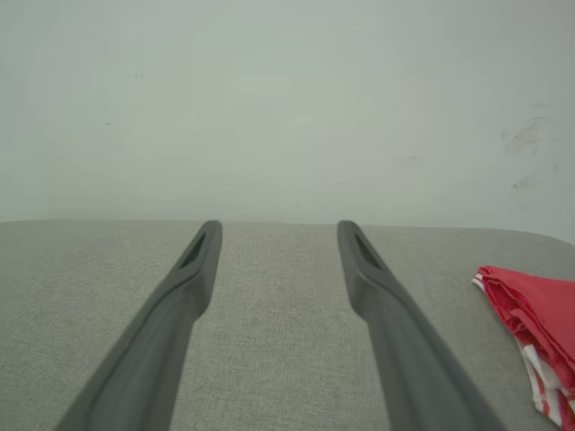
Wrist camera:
What is the depth value of the garment at column 571, row 334? 20.8 cm
Now find how far the garment at column 571, row 334 is from the spot at pixel column 175, row 334. 27.6 cm
From where the camera is, is the spot at pixel column 221, row 322 the more distant one compared to the spot at pixel column 175, row 334? Yes
Which is nearest the camera out of the spot at pixel column 31, row 50 and the spot at pixel column 283, row 301? The spot at pixel column 283, row 301
